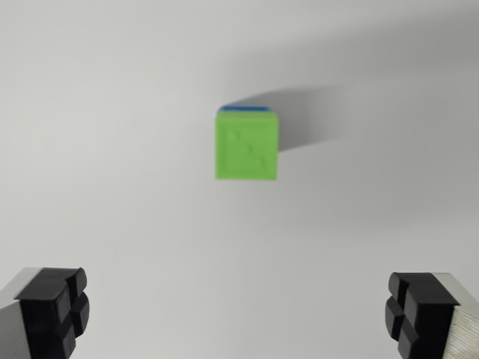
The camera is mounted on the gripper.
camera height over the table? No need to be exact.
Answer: 0.42 meters
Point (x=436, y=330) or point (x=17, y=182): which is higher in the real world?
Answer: Point (x=436, y=330)
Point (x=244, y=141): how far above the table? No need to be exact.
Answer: 0.10 meters
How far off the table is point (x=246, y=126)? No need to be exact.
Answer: 0.10 meters
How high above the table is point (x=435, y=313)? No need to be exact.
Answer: 0.34 meters
